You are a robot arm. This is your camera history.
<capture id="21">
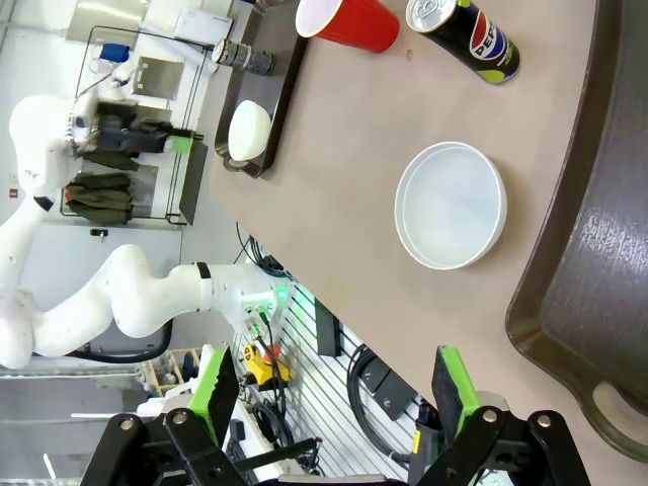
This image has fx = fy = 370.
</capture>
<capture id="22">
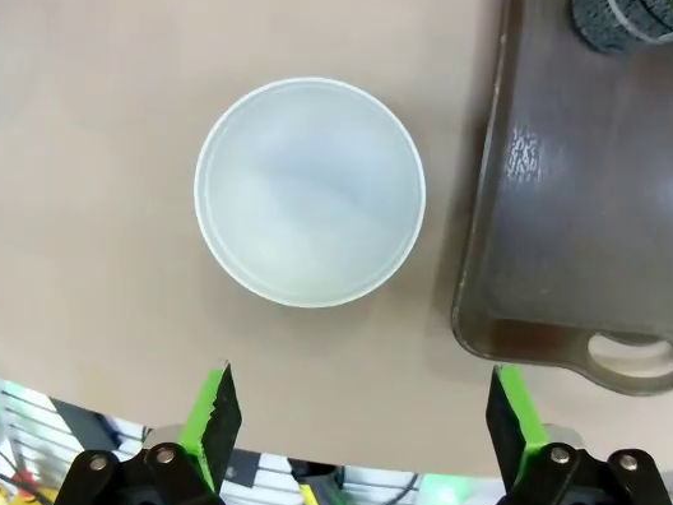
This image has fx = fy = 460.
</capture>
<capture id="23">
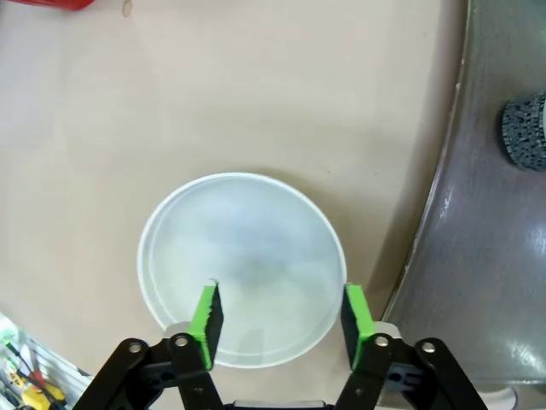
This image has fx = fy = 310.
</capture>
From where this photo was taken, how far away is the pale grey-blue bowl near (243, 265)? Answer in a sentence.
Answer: In this image, the depth of the pale grey-blue bowl near (243, 265) is roughly 196 mm.
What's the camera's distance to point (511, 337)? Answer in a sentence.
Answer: From where the picture was taken, point (511, 337) is about 189 mm away.
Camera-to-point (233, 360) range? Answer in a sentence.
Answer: Point (233, 360) is at a depth of 172 mm.
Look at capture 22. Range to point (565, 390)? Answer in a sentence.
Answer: Point (565, 390) lies at roughly 291 mm from the camera.
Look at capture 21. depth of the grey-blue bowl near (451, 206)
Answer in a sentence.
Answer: In camera coordinates, the grey-blue bowl near (451, 206) has a depth of 350 mm.
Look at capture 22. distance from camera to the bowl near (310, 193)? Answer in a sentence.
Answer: The scene depth at the bowl near (310, 193) is 264 mm.
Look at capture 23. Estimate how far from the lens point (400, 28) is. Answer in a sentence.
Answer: From the look of it, point (400, 28) is 163 mm from the camera.
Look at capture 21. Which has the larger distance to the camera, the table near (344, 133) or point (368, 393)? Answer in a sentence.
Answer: As for the table near (344, 133) and point (368, 393), the farther away is point (368, 393).
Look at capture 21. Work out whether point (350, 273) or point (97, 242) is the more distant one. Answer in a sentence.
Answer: Depth comparison of point (350, 273) and point (97, 242): the farther is point (97, 242).
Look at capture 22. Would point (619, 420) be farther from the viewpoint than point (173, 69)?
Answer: yep
